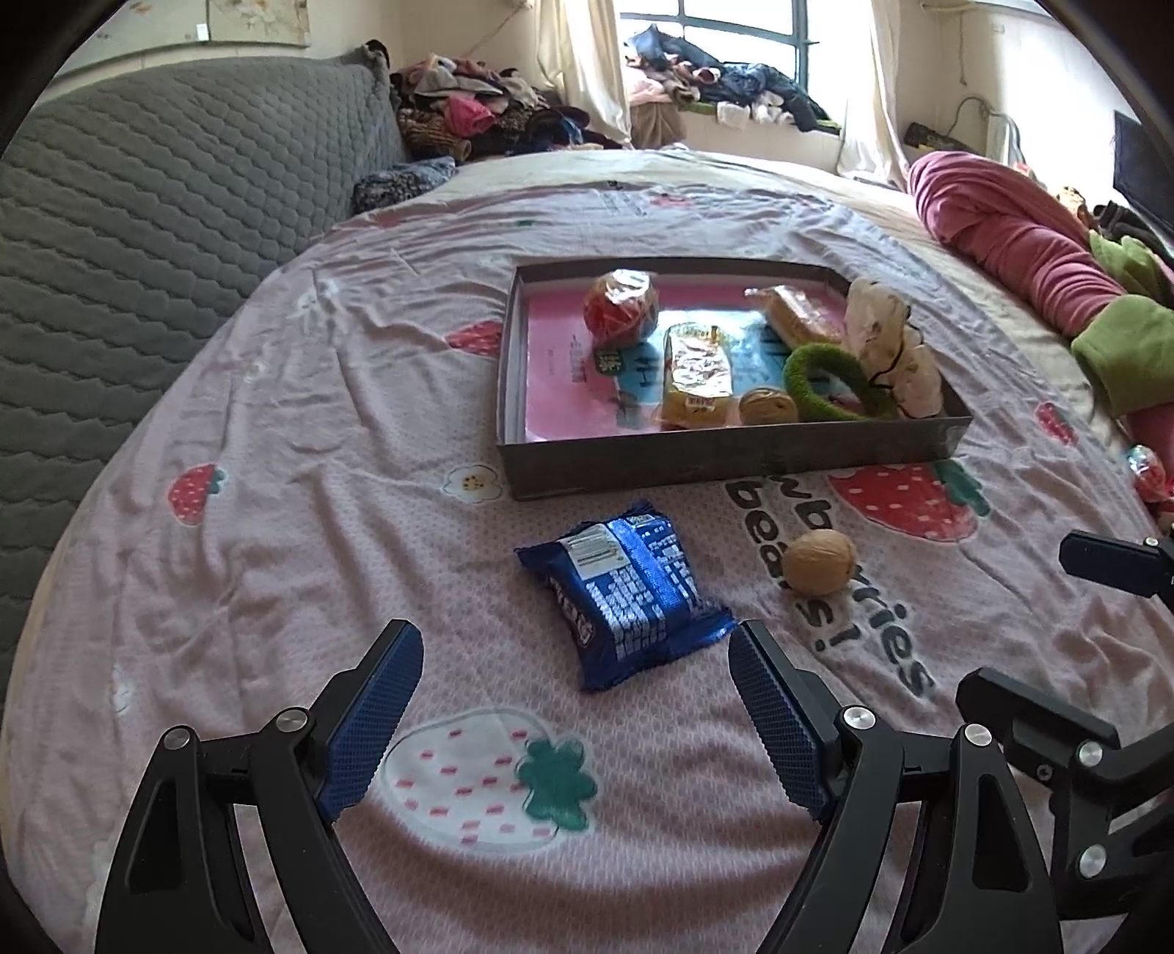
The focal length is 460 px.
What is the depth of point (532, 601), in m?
0.190
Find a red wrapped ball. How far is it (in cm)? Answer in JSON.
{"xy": [621, 309], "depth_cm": 26.6}
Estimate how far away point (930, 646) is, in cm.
15.1
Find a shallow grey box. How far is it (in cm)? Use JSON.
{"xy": [734, 448], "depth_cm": 22.0}
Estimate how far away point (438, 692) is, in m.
0.162
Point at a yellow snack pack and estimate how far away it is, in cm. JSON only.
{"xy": [698, 375], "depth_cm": 24.1}
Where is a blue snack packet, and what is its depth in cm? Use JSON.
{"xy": [624, 599], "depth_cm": 17.0}
